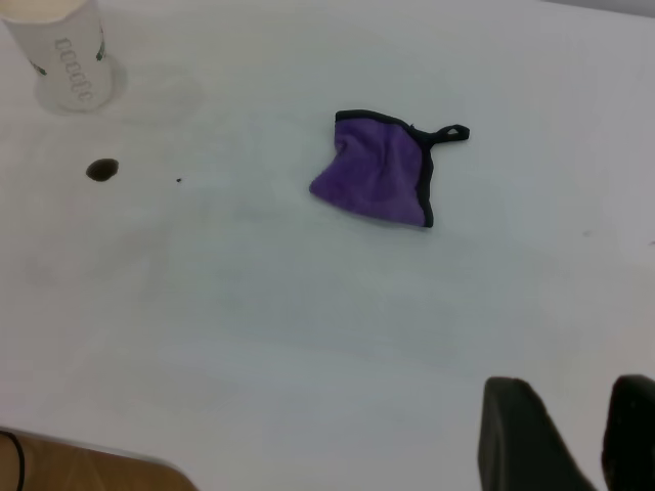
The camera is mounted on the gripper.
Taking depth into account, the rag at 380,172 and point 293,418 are 23.2 centimeters apart.
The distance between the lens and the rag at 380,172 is 56.3 centimeters.
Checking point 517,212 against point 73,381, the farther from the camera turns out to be point 517,212.
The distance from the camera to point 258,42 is 66.7 centimeters.
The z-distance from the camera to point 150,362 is 48.3 centimeters.
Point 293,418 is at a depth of 46.2 centimeters.
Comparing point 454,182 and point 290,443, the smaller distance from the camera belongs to point 290,443.
